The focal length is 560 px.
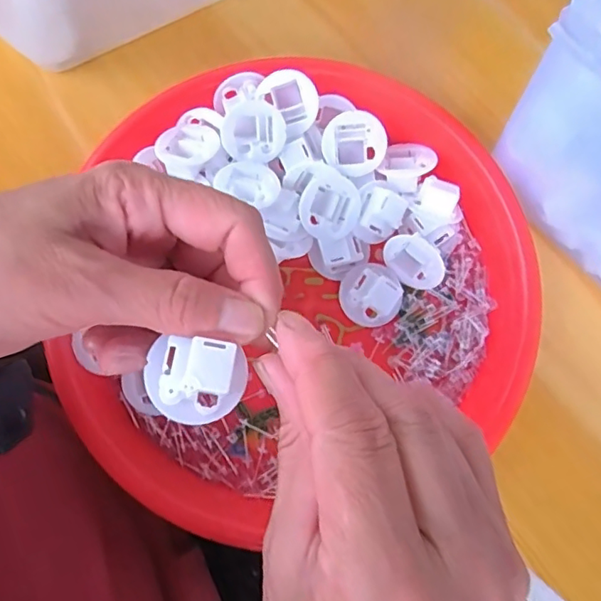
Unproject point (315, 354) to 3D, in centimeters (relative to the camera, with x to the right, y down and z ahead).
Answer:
(0.4, 1.5, 15.7)

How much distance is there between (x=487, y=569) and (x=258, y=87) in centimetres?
24.2

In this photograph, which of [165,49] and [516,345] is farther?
[165,49]

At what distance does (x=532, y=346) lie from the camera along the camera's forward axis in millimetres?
275

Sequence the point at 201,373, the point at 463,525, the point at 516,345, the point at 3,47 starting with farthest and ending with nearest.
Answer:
the point at 3,47 → the point at 516,345 → the point at 201,373 → the point at 463,525

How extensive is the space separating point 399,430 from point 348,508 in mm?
26

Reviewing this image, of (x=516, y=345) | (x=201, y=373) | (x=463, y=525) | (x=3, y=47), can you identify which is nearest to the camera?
(x=463, y=525)

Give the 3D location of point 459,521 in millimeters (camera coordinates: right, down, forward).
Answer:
(38, 54, 138)

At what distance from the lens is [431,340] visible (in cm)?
29.3

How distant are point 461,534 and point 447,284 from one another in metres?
0.179

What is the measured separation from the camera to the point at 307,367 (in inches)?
6.15

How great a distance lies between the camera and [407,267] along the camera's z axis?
0.297 meters

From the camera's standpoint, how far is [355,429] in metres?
0.140

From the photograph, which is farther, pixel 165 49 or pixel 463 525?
pixel 165 49

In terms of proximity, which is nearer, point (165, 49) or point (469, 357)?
point (469, 357)

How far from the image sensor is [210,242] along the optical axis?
18.7cm

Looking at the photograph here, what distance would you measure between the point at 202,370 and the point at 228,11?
252 mm

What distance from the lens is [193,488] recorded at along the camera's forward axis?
0.904ft

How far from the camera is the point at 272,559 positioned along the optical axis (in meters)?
0.159

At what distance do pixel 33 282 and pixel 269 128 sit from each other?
0.167 m

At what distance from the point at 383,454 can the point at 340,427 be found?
0.040 feet

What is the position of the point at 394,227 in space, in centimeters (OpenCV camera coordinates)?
(4.9, -3.8, 28.9)

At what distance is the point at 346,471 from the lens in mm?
136
